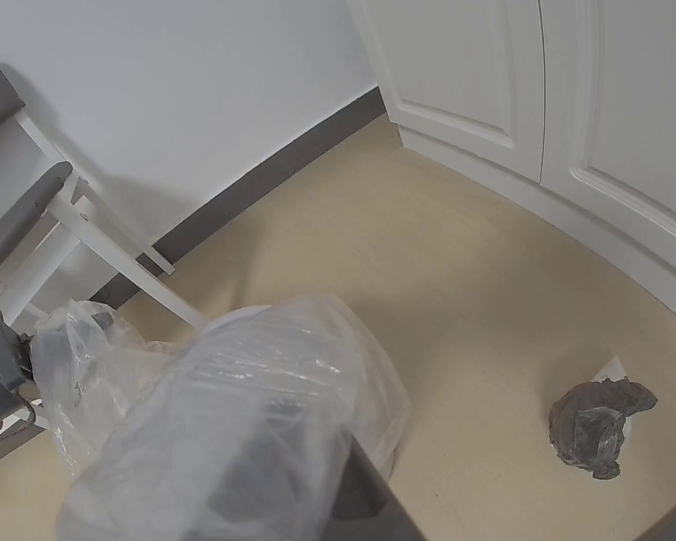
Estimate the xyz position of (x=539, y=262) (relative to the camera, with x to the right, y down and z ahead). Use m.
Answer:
(0.334, -0.009, 0.454)

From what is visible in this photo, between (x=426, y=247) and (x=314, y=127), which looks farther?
(x=314, y=127)

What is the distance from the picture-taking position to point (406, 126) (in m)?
0.650

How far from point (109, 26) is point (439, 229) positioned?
2.707ft

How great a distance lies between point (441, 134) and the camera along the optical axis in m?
0.562

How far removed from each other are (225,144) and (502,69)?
2.156 ft

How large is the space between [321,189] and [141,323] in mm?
627

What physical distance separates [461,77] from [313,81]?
468 millimetres

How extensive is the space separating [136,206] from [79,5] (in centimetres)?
52.0

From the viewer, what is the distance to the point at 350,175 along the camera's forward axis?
0.767 meters

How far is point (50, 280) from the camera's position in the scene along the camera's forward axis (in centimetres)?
64.3

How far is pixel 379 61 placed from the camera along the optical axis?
1.802 feet

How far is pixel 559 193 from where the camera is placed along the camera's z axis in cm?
40.5

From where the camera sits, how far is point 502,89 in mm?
367

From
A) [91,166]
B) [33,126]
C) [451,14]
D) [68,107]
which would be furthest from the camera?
[91,166]

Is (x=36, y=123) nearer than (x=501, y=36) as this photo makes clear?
No

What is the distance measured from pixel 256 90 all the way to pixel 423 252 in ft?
1.885

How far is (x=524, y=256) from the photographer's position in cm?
47.1

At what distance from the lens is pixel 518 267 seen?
466 millimetres

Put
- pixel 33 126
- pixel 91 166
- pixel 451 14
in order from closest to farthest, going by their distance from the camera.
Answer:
pixel 451 14 → pixel 33 126 → pixel 91 166

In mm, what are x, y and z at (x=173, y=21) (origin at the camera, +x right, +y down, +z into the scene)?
(-352, -557, 475)

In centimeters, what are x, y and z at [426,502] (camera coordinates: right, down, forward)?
(12.0, 29.2, 32.8)
